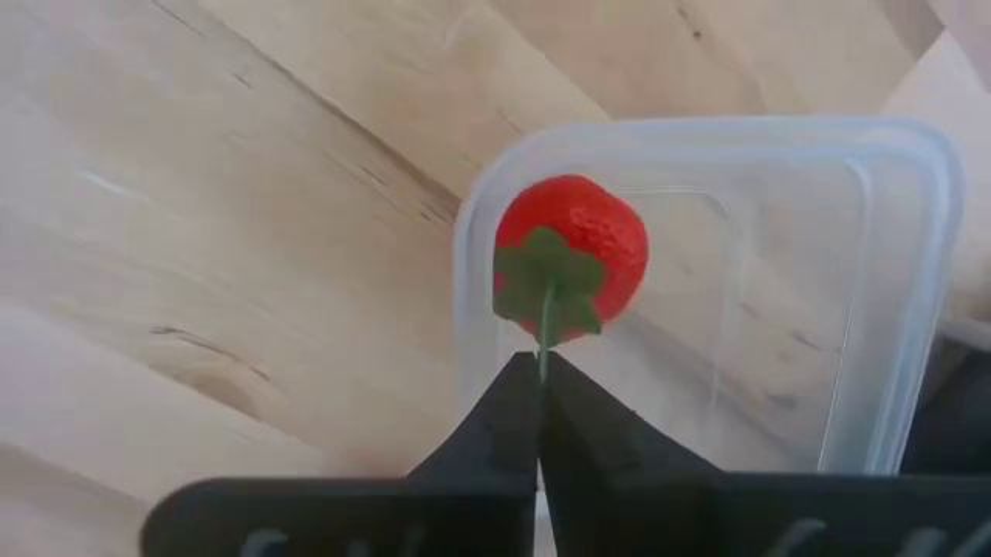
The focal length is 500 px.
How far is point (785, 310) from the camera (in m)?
0.18
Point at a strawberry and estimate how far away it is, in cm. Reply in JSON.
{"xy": [569, 265], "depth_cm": 11.8}
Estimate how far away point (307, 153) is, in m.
0.14
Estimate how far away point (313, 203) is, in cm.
14.1
